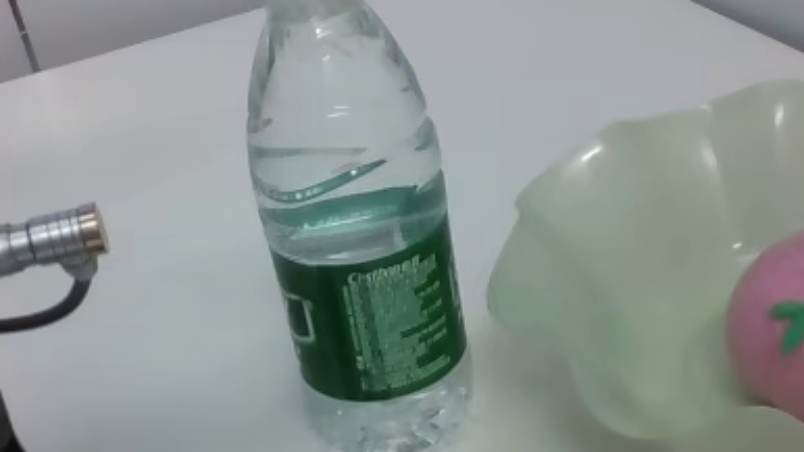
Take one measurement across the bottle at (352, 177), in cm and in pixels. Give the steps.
True size ≈ 5.8 cm
Endpoints: (257, 197), (441, 160)
Size in the image = sqrt((441 - 257)^2 + (197 - 160)^2) = 188 px
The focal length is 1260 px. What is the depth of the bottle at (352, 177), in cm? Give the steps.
Depth = focal length * true size / size in the image = 1260 * 5.8 / 188 = 38.9 cm
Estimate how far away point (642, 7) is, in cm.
72.4
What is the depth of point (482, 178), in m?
0.59
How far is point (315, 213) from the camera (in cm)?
37.8
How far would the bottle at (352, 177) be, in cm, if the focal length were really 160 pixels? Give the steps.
Depth = focal length * true size / size in the image = 160 * 5.8 / 188 = 4.9 cm
